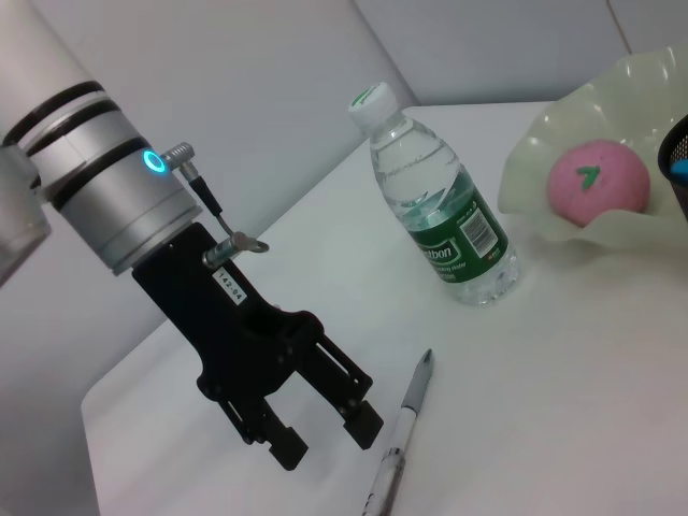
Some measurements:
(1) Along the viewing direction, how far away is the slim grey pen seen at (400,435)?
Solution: I'd estimate 425 mm.
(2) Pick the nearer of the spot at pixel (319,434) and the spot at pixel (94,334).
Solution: The spot at pixel (319,434) sits closer.
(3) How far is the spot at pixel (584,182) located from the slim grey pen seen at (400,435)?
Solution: Roughly 211 mm in a straight line.
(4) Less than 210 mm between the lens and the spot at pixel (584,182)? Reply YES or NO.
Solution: NO.
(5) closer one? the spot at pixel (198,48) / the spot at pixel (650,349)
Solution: The spot at pixel (650,349) is closer to the camera.
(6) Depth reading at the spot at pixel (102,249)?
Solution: The camera is 348 mm from the spot at pixel (102,249).
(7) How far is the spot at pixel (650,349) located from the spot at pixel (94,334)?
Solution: ~682 mm
